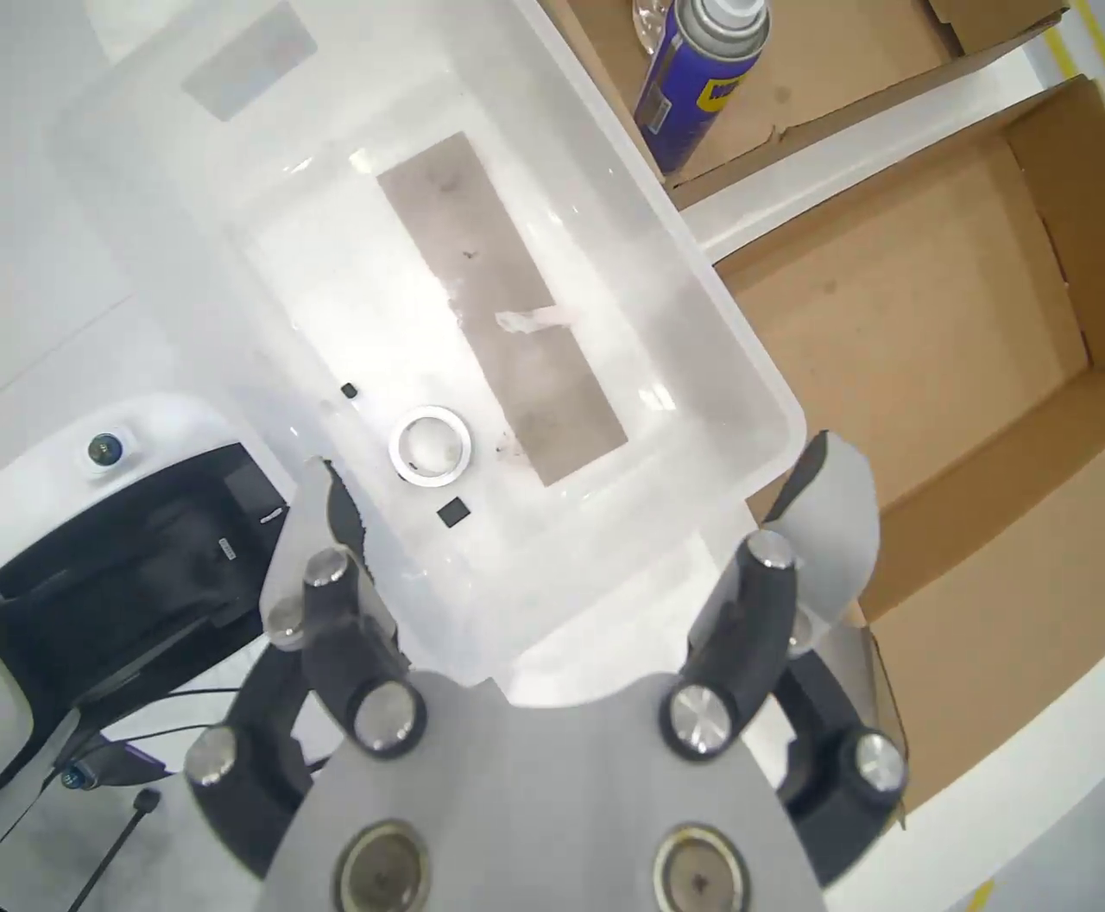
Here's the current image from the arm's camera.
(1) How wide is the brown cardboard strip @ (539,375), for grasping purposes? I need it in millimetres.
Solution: 58 millimetres.
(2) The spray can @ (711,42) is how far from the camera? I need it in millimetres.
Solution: 158 millimetres.
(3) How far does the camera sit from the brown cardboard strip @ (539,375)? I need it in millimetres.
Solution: 258 millimetres.
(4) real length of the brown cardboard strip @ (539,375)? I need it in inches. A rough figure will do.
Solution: 8 inches.
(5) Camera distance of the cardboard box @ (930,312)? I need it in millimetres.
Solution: 273 millimetres.
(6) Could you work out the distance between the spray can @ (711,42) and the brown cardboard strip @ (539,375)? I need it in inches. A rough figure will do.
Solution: 7 inches.
